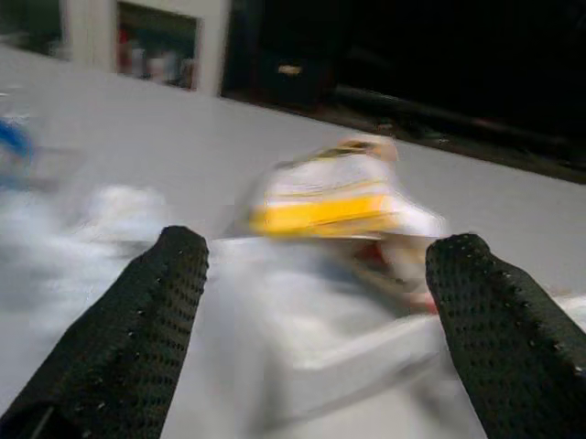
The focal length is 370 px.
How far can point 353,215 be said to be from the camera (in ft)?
0.689

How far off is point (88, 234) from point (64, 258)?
1.8cm

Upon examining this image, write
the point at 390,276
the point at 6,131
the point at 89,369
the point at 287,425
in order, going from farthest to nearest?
the point at 6,131
the point at 390,276
the point at 287,425
the point at 89,369

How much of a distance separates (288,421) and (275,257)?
0.334 ft

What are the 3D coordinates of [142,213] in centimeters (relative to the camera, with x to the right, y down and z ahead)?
(-9.2, -0.1, 22.6)

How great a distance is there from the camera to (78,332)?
0.060 meters

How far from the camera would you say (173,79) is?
3.569ft

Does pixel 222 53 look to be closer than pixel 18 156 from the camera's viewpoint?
No

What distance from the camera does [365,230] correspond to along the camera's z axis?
0.652 feet

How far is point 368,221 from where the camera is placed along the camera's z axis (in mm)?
202

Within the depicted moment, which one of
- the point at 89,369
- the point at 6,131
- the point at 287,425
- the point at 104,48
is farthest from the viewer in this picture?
the point at 104,48

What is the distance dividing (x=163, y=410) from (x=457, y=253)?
0.073 m

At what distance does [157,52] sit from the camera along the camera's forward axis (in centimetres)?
105.4

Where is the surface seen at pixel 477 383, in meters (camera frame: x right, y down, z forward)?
(0.039, 0.035, 0.076)

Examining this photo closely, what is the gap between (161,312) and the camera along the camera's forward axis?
0.069 m

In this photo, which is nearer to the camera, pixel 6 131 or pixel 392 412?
pixel 392 412

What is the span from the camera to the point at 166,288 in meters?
0.072

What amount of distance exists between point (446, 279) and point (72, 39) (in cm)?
120.3

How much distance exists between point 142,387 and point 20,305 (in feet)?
0.502

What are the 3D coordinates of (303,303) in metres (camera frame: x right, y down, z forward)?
(0.007, 0.053, 0.220)

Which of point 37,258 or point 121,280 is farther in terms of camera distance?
point 37,258

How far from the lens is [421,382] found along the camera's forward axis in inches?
7.22

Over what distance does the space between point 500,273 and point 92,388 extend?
0.251 feet
